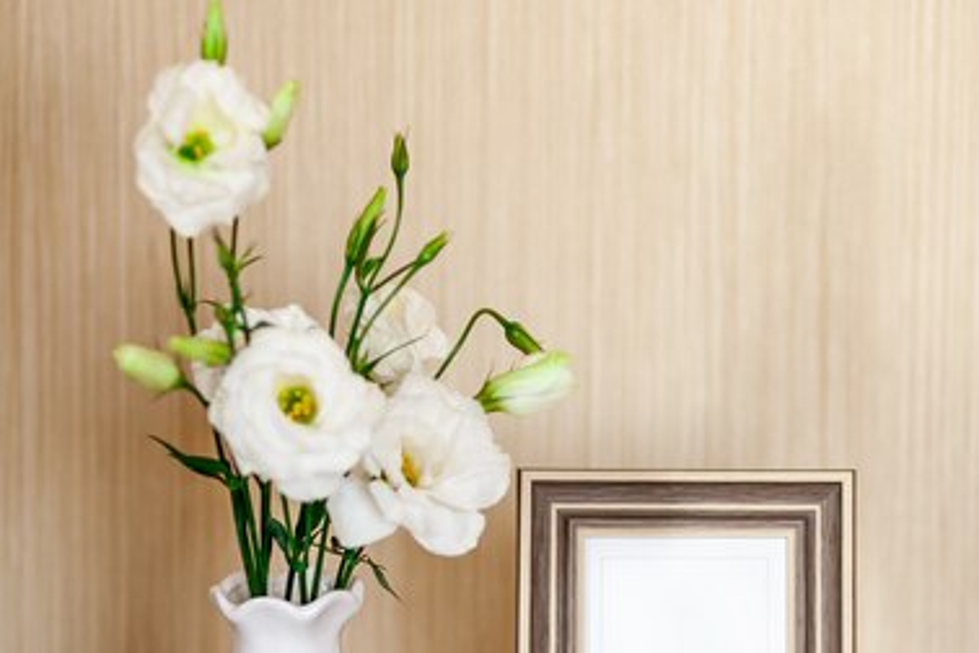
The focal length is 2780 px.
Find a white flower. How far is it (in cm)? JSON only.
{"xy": [296, 408], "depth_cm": 117.5}
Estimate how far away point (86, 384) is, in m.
1.458
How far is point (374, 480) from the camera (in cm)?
120.8
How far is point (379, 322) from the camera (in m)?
1.265
